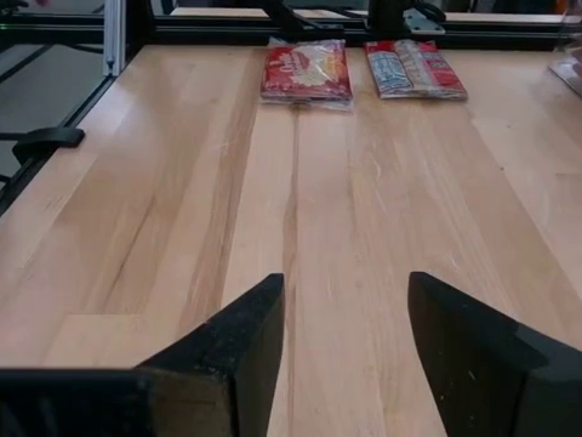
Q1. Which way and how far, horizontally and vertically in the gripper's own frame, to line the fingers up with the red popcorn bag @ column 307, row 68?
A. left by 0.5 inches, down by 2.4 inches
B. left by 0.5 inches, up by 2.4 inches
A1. B

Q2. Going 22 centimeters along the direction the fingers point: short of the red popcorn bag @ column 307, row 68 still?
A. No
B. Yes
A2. B

